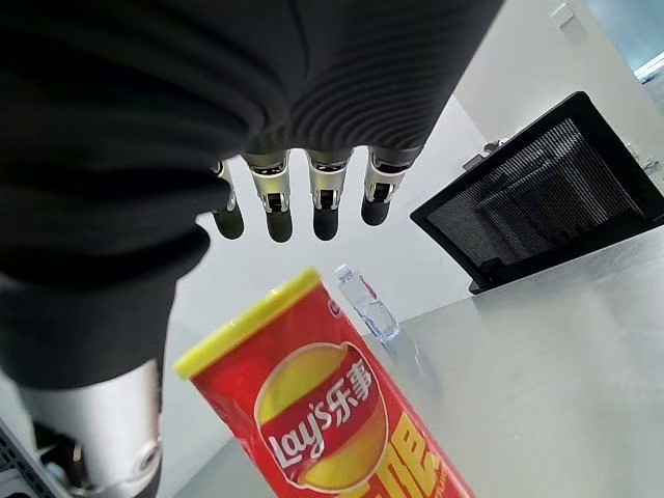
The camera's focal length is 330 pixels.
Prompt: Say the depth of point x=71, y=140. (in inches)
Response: ~1.7 in

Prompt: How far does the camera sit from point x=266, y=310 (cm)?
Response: ~11.5 cm

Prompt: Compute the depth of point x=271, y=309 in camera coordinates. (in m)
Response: ~0.115 m

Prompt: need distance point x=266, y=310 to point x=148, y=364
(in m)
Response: ~0.050 m

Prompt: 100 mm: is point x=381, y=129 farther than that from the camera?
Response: No

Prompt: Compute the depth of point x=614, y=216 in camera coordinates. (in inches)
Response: ~28.6 in

